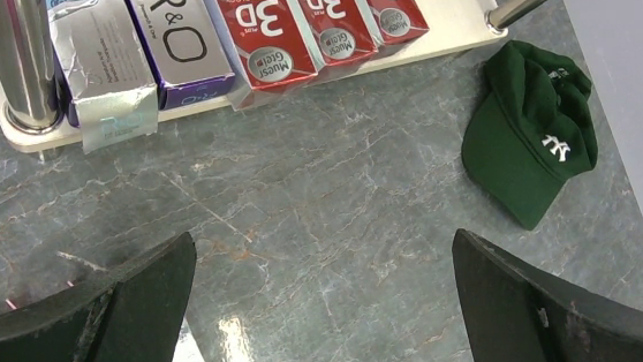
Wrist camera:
[request] Suppose the green cap at <530, 136> and a cup placed at the exact middle of the image trade positions. Which way does the green cap at <530, 136> travel, left or right?
[reply] left
[request] Suppose a robot drags the green cap at <530, 136> a little to the left. Relative to the image, is that toward the centre or away from the centre?
[reply] toward the centre
